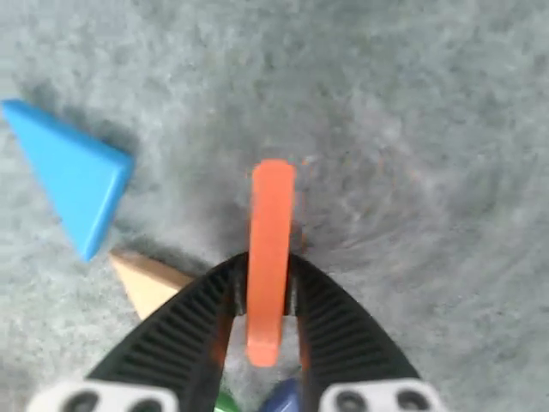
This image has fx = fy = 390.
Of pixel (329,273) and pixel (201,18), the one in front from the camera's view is pixel (201,18).
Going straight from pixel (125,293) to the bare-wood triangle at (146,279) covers 1.8 cm.
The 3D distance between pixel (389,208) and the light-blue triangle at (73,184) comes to 8.7 cm.
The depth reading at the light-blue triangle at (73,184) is 10.5 cm.
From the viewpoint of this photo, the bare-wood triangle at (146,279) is 11.6 cm away.
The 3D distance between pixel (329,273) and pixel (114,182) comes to 6.8 cm.
